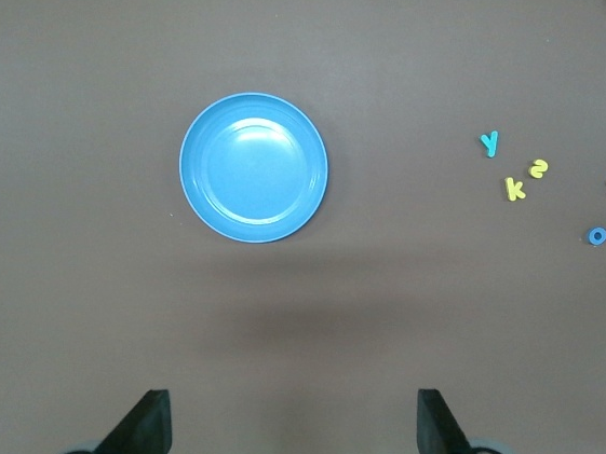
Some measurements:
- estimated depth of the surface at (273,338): 62.4 cm.
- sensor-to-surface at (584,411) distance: 62.0 cm.
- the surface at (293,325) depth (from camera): 62.0 cm.
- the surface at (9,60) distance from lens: 57.9 cm.
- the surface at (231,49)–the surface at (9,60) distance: 29.8 cm.
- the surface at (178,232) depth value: 60.6 cm.
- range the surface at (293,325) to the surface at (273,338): 3.6 cm.
